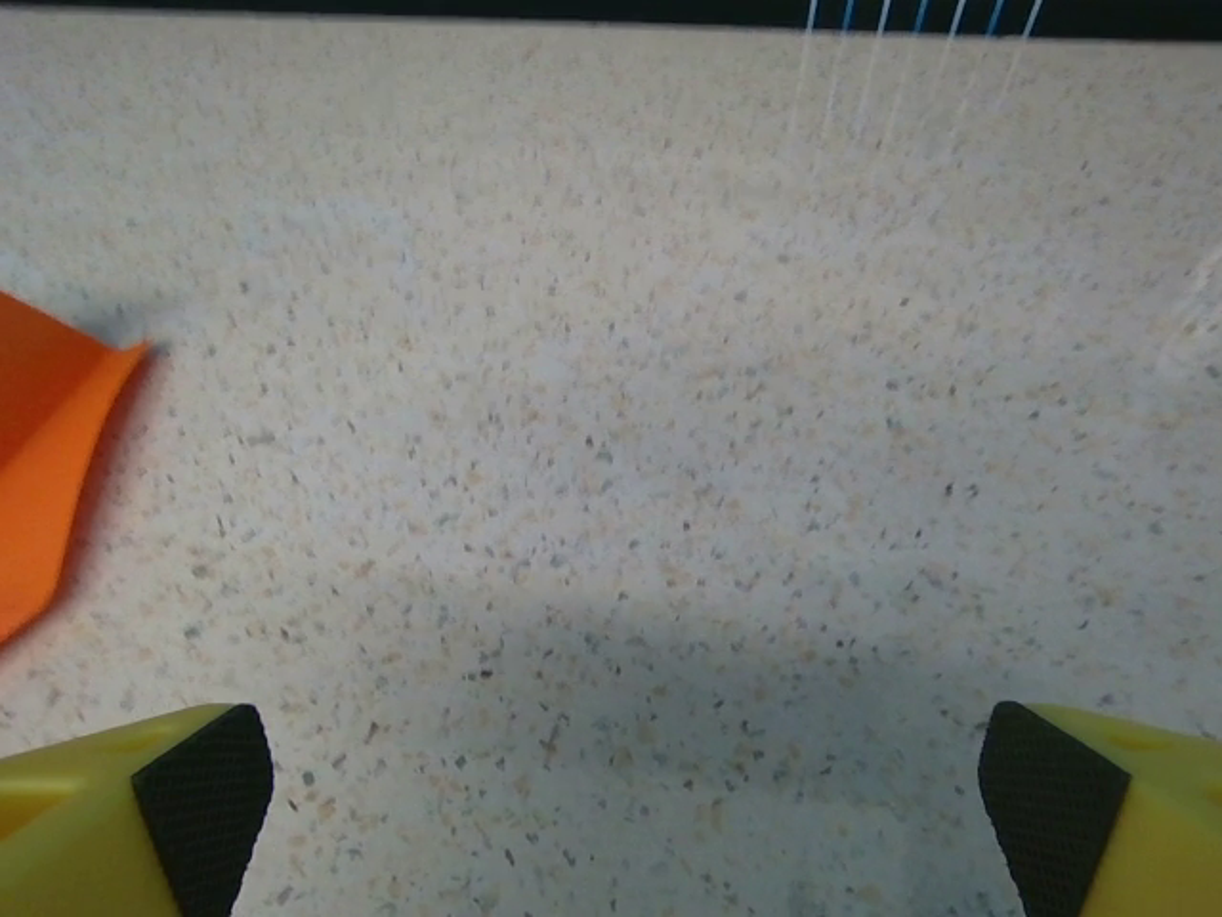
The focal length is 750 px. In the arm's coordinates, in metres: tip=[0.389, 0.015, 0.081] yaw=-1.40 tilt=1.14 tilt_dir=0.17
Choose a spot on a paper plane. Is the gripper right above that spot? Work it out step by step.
Paper plane: pixel (48, 469)
Where the gripper would land: (628, 865)
Error right in the image ≈ -0.161 m
Error up in the image ≈ 0.100 m
Image right, in the arm's axes = (cos(yaw), sin(yaw)) = (cos(-1.40), sin(-1.40)) = (0.170, -0.985)
Image up, in the arm's axes = (-sin(yaw), cos(yaw)) = (0.985, 0.170)
Move = error right · image right + error up · image up = -0.161 · (0.170, -0.985) + 0.100 · (0.985, 0.170) = (0.071, 0.176) m
Goal = tip + move = (0.389, 0.015) + (0.071, 0.176) = (0.460, 0.191) m
Distance to move = √(0.071² + 0.176²) = 0.190 m
Lined up (within 0.02 m)? 0.190 ≥ 0.02, so no
